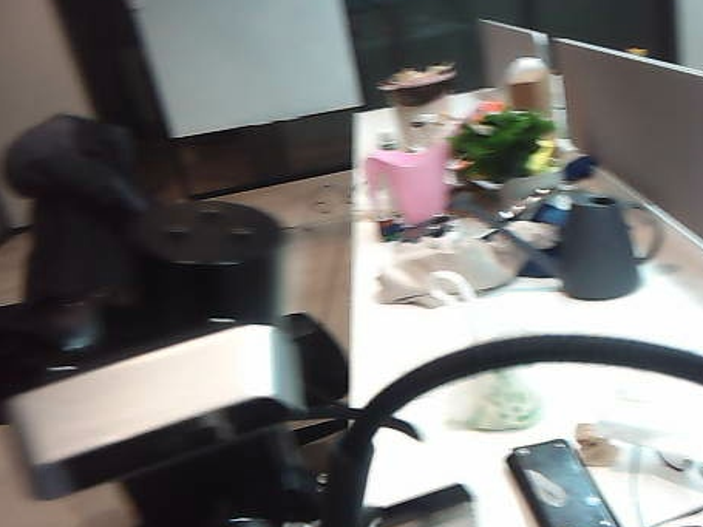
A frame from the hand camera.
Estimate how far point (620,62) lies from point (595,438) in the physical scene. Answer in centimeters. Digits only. 106.3
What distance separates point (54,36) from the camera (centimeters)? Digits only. 505.4
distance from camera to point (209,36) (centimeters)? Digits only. 367.4
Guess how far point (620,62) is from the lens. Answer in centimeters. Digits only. 160.9
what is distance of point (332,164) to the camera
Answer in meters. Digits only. 5.088
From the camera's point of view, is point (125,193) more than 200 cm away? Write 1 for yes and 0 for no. 0
